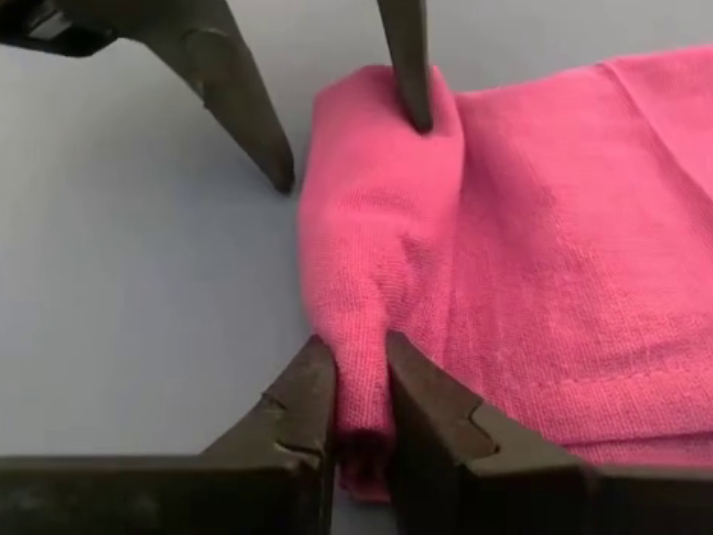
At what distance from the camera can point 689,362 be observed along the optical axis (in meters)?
0.115

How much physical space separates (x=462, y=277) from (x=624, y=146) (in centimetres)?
6.4

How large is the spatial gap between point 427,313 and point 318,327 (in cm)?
3.0

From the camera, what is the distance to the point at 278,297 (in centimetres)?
13.8

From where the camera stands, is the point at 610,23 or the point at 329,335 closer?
the point at 329,335

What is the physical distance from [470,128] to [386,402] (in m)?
0.100

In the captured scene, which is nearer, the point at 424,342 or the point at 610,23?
the point at 424,342

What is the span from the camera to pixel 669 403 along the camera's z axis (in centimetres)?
11.1

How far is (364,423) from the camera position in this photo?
86 mm

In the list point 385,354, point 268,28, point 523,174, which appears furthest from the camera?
point 268,28

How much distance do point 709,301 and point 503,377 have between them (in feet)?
0.168

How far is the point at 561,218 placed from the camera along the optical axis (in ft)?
0.438

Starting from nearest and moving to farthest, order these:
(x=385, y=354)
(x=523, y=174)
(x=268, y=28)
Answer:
(x=385, y=354)
(x=523, y=174)
(x=268, y=28)

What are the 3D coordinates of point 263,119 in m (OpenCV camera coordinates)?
(-0.026, -0.042, 0.138)

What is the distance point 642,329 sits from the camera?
0.118 meters

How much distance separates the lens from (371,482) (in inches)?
3.68

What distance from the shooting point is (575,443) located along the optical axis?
110 mm

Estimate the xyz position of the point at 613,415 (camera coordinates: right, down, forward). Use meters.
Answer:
(0.055, 0.032, 0.111)

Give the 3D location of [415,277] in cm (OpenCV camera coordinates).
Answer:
(1.3, 0.2, 11.7)

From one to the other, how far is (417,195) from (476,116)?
0.049m

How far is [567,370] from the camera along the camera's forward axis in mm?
116

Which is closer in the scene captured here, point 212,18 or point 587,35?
point 212,18

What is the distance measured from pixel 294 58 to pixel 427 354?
0.446 feet
